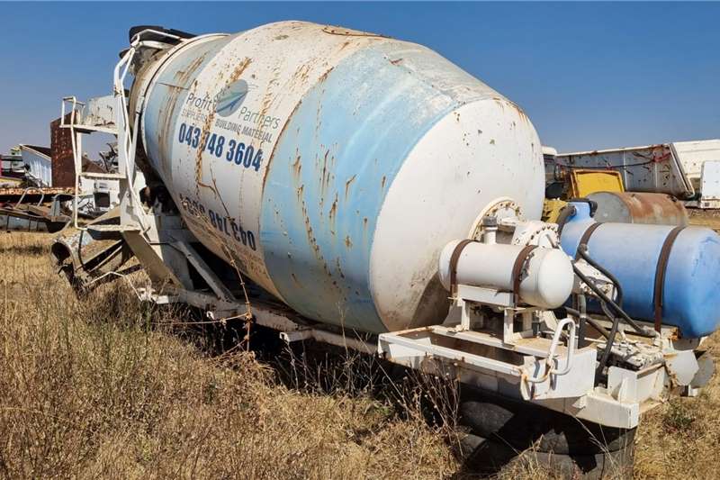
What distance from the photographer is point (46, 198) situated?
13430mm

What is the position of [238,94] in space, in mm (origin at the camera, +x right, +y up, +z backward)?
(-819, 987, -4219)

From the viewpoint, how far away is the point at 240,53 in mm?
4465

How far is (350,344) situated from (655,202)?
550 cm

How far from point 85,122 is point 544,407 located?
190 inches

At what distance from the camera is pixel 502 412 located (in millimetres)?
3252

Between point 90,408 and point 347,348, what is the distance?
1662mm

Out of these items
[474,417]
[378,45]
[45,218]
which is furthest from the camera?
[45,218]

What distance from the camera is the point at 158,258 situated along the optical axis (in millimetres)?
5234

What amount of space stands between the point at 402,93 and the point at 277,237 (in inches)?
45.2

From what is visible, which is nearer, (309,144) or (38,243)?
(309,144)

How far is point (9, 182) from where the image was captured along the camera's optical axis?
1917 centimetres

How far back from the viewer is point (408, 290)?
141 inches

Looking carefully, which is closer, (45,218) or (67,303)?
(67,303)

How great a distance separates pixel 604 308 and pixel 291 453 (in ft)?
6.02

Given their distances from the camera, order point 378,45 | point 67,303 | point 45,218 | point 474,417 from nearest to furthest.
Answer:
1. point 474,417
2. point 378,45
3. point 67,303
4. point 45,218

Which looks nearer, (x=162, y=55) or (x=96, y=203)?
(x=162, y=55)

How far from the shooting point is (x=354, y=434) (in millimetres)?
3758

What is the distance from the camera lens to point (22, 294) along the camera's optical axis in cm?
516

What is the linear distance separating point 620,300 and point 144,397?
2.75m

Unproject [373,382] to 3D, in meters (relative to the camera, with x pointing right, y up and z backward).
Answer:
(0.09, -1.02, -4.48)

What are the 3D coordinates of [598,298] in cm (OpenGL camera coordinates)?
(134, -33, -352)

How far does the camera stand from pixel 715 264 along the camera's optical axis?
3.61 m
